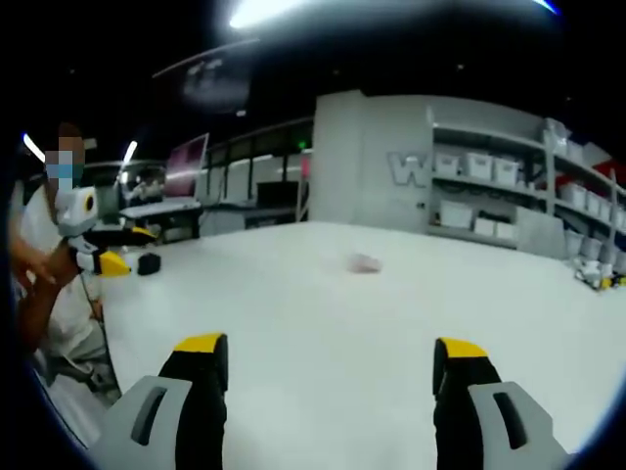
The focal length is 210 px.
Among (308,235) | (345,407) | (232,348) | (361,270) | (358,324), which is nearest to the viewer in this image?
(345,407)

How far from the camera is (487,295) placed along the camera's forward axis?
0.276 metres

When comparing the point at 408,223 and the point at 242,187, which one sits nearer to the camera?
the point at 408,223

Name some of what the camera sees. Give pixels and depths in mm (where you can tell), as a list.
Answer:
- person [40,284]
- bag [365,262]: 407 mm

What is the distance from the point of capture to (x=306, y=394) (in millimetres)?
118

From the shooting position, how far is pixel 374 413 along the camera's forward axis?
0.100 m

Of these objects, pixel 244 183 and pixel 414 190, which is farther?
pixel 244 183

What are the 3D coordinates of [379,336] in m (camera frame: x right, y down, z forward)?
(0.056, 0.096, 0.193)

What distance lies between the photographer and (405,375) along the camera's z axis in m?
0.135

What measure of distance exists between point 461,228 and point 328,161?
166.2 centimetres

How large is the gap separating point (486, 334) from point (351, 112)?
2598 millimetres

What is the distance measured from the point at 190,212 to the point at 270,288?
1.358ft

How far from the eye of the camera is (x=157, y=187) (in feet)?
7.421

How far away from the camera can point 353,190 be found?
2267 millimetres

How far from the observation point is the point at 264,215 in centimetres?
191.5

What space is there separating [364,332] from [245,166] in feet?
11.978

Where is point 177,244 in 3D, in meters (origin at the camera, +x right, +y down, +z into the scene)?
(-0.433, 0.002, 0.492)

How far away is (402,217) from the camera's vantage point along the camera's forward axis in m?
2.098
